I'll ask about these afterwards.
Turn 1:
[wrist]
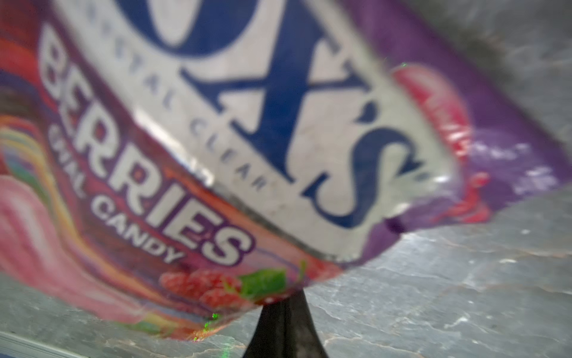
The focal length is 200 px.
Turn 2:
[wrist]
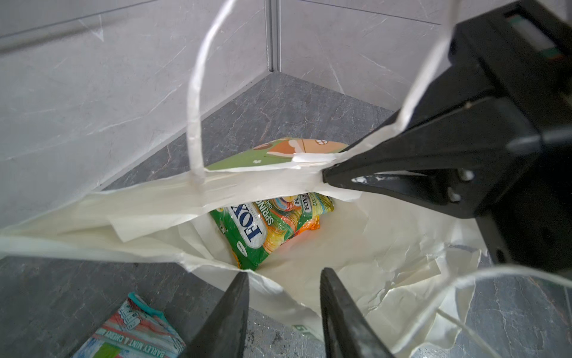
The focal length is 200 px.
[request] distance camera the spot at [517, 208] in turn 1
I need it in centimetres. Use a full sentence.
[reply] The spot at [517, 208] in turn 1 has a depth from the camera of 6.7 cm.
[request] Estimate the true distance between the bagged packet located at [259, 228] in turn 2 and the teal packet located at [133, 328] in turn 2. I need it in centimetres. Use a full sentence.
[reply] Between the bagged packet located at [259, 228] in turn 2 and the teal packet located at [133, 328] in turn 2, the distance is 18.6 cm.
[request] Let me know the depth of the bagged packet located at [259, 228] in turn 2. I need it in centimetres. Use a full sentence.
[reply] The distance from the camera to the bagged packet located at [259, 228] in turn 2 comes out to 21.5 cm.
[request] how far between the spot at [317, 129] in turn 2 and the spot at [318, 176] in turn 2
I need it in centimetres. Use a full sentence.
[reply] Measured in 3D, the distance from the spot at [317, 129] in turn 2 to the spot at [318, 176] in turn 2 is 38.4 cm.
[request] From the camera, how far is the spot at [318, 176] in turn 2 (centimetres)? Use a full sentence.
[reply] The z-distance from the camera to the spot at [318, 176] in turn 2 is 12.6 cm.
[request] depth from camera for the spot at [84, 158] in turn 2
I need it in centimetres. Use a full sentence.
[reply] The range from the camera to the spot at [84, 158] in turn 2 is 36.4 cm.
